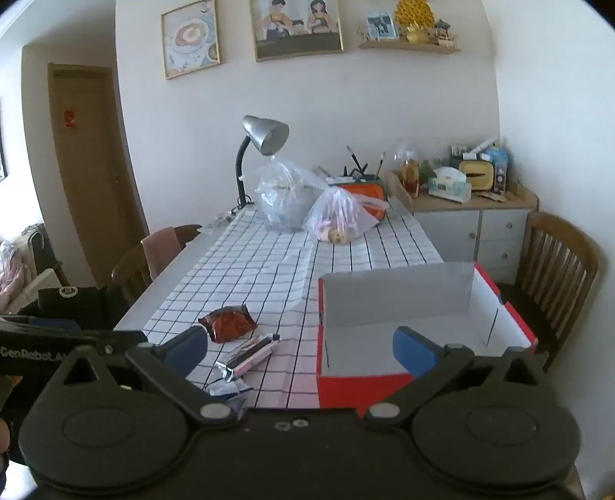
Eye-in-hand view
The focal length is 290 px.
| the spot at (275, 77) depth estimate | 1044 mm |
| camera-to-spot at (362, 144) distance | 1157 mm |
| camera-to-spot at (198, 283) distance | 703 mm |
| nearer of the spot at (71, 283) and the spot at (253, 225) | The spot at (253, 225) |
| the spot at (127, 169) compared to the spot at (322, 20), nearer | The spot at (322, 20) |
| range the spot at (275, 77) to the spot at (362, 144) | 483 mm |
